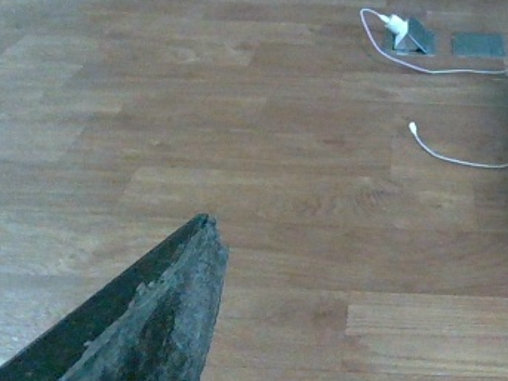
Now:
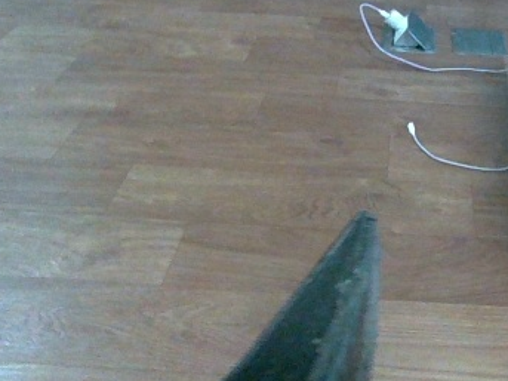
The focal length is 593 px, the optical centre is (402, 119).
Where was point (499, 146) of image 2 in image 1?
[500, 144]
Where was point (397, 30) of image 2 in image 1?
[398, 34]
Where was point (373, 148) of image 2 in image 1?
[376, 148]
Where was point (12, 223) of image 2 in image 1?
[20, 224]
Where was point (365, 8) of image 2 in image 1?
[365, 13]
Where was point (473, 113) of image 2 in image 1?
[473, 112]
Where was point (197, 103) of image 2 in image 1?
[201, 106]
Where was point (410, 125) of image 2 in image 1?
[412, 125]
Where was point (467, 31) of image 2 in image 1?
[466, 35]
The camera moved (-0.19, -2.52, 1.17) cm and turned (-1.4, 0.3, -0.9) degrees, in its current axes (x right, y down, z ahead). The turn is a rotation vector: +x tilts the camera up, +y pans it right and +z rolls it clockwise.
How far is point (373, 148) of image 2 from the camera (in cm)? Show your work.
Same point in image 1: (376, 148)
Lens distortion: small
Corrected for the turn = (376, 148) rotated by (1.4, -0.3, 0.9) degrees = (373, 133)
Shift in y = 133 - 148 = -15 px
Pixels from centre = 133 - 119 = 14 px
Depth = (focal length × move down - pixels from centre × move ahead) / shift = (593 × (-2.52) - 14 × 1.17) / (-15) = (-1494.36 - 16.38) / (-15) = -1510.74 / (-15) = 100.7 cm
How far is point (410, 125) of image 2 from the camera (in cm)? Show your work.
Same point in image 1: (412, 125)
Lens distortion: small
Corrected for the turn = (412, 125) rotated by (1.4, -0.3, 0.9) degrees = (409, 111)
Shift in y = 111 - 125 = -14 px
Pixels from centre = 111 - 119 = -8 px
Depth = (focal length × move down - pixels from centre × move ahead) / shift = (593 × (-2.52) - (-8) × 1.17) / (-14) = (-1494.36 - (-9.36)) / (-14) = -1485 / (-14) = 106.1 cm
